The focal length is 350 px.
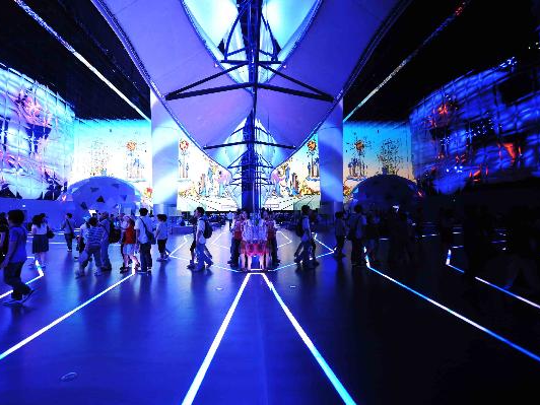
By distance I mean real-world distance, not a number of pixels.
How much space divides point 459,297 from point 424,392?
10.8ft

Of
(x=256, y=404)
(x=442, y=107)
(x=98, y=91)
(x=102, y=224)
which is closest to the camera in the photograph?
(x=256, y=404)

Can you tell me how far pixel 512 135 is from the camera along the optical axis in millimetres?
16241

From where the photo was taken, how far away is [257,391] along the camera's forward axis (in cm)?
257

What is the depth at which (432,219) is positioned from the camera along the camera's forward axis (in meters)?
23.7

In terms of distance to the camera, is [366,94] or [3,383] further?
[366,94]

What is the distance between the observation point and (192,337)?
3721mm

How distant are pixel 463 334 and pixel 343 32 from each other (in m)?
7.15

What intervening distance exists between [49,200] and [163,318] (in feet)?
84.0

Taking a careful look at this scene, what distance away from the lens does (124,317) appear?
449 cm

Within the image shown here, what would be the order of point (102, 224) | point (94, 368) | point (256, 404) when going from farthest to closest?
point (102, 224) > point (94, 368) > point (256, 404)

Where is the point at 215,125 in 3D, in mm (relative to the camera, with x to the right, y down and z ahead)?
(-2839, -4034, 18304)

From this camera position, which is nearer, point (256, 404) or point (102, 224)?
point (256, 404)

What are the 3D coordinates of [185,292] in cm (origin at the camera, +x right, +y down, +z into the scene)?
(-143, 152, 591)

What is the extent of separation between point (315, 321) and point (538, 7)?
17.1 m

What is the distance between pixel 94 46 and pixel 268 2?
19.2 m

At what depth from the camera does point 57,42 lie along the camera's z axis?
23.7 meters

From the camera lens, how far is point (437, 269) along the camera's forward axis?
794 centimetres

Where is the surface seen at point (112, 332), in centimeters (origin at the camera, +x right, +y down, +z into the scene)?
(-176, 145, 388)

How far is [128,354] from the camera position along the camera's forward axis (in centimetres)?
325

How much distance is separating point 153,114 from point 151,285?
24.7 metres

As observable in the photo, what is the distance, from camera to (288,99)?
48.3 feet

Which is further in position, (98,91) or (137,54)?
(98,91)
